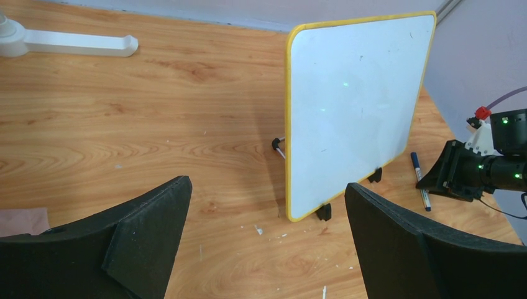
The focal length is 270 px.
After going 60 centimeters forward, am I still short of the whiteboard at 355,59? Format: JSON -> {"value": false}
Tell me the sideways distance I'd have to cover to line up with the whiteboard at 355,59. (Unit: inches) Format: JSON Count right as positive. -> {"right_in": 4.5}
